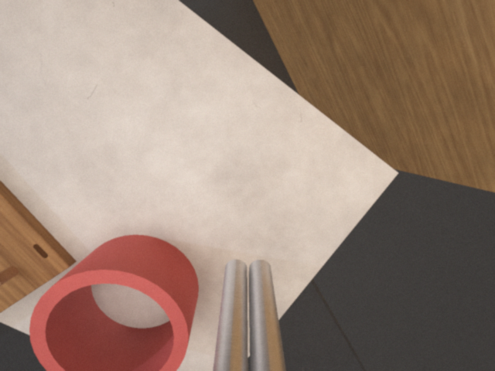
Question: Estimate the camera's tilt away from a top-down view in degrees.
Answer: 13

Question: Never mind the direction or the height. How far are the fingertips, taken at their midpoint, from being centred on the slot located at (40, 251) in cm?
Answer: 14.7

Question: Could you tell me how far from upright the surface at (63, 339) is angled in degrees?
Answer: 0

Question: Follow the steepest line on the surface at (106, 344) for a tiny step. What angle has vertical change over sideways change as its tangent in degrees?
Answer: 90

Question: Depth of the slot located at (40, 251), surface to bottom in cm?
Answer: 0.5

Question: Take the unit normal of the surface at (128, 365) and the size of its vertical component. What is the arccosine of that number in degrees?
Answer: 90

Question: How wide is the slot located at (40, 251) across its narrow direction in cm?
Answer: 0.4

